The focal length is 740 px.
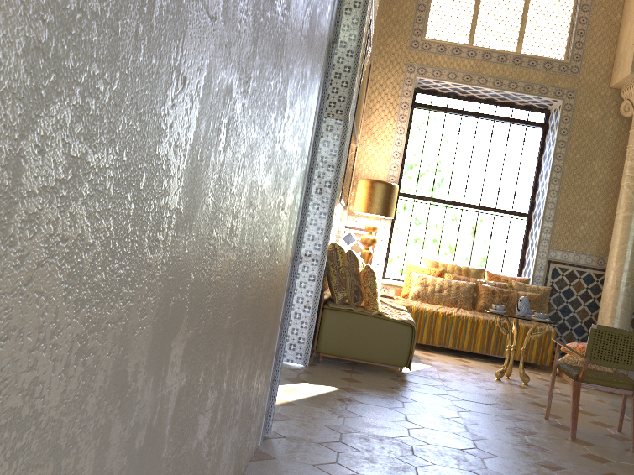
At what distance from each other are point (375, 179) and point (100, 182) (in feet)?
42.0

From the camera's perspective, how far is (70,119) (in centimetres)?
138

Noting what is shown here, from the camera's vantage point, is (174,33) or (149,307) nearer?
(174,33)

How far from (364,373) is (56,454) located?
812 cm

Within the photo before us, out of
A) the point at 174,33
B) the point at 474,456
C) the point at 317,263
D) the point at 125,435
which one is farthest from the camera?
the point at 317,263

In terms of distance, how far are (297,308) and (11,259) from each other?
8.08 m

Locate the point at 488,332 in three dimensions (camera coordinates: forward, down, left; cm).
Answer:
(1268, 164, -295)

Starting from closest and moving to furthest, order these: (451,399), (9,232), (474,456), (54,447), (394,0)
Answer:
(9,232), (54,447), (474,456), (451,399), (394,0)

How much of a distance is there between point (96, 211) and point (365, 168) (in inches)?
504

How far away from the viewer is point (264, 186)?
3757 mm

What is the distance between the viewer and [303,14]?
13.4 ft

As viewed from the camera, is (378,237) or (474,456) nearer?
(474,456)

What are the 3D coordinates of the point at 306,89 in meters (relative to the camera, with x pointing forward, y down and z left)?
(4.79, -0.95, 0.06)

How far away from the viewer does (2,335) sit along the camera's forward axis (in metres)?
1.26

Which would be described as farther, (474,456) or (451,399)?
(451,399)

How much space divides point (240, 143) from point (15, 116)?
180 cm

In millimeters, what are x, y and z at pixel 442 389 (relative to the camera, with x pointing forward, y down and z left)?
(9184, 1901, -1561)

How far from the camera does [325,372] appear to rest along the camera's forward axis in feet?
29.8

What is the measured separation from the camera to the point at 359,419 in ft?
22.6

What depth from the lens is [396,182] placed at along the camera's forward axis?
46.6ft

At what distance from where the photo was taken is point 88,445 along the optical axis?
5.82 ft

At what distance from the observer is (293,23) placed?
3793 mm

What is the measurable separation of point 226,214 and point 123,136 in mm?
1267
